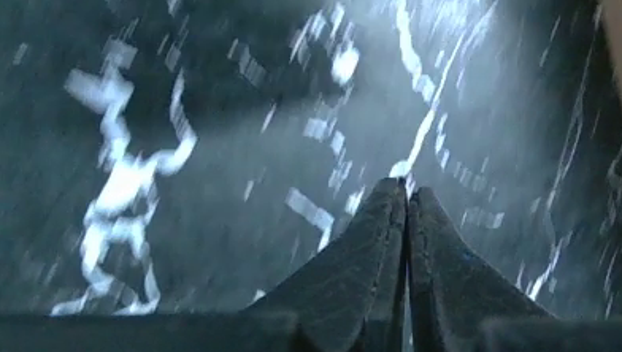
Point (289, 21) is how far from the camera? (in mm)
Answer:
164 millimetres
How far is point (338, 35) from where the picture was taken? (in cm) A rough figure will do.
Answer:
17 centimetres
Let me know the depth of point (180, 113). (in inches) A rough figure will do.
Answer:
7 inches
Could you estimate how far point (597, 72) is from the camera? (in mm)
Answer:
181 millimetres
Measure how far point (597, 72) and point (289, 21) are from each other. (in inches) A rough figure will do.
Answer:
3 inches
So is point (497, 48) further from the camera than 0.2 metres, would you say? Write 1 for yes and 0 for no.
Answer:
0
